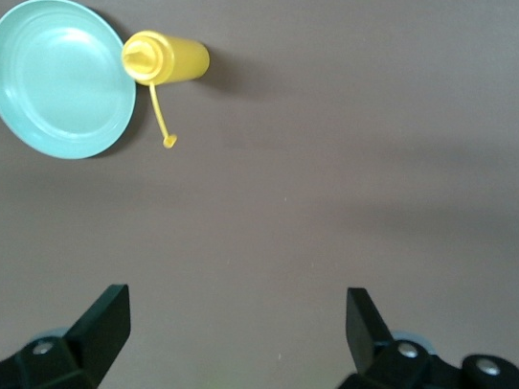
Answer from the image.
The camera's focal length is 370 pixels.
Aligning with the plate at pixel (57, 77). Lateral correction? Vertical correction (centimetres)? left: 25.9cm, up: 13.2cm
do i go right to grab the bottle at pixel (166, 58)? Return a boolean. false
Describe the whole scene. A turquoise plate and a yellow squeeze bottle lying on its side are close together on a plain grey surface. Two black gripper fingers reach in from the bottom corners, with nothing between them. The rest of the surface is mostly empty, with some soft shadows.
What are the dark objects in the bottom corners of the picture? The gripper's fingers
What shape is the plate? Round
